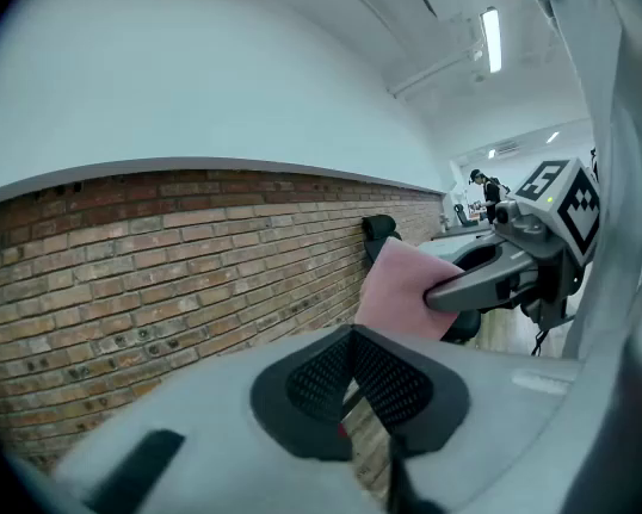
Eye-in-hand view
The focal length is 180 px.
distance the spot at pixel x=425, y=225 to the spot at pixel x=502, y=239 (metres) = 2.3
the spot at pixel x=450, y=246 / the spot at pixel x=423, y=199 distance (metres) = 1.0
the spot at pixel x=289, y=252 ↔ the spot at pixel x=215, y=351 distance (metres) = 0.5
camera depth of the spot at pixel x=215, y=351 (metres) = 0.6
depth to the spot at pixel x=423, y=199 (metres) = 2.2
